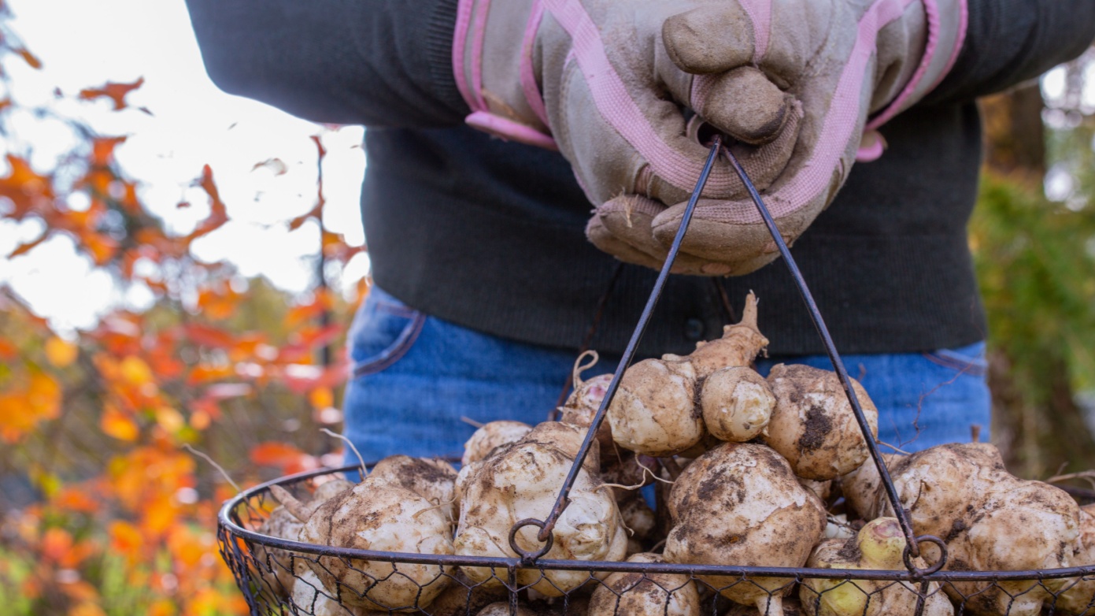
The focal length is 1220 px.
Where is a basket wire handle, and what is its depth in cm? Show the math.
Pixel: (617, 376)
Edges: (527, 562), (719, 138)
Size in pixels = √((719 - 527)² + (562 - 138)²) = 465 px
Actual size ≈ 20.6 cm
Distance = focal length · actual size / size in pixels = 1220 · 20.6 / 465 = 54.0 cm
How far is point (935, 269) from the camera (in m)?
0.877
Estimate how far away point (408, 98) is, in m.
0.760
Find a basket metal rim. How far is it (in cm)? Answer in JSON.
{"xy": [694, 570], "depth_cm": 53.4}
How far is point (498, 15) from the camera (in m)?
0.708
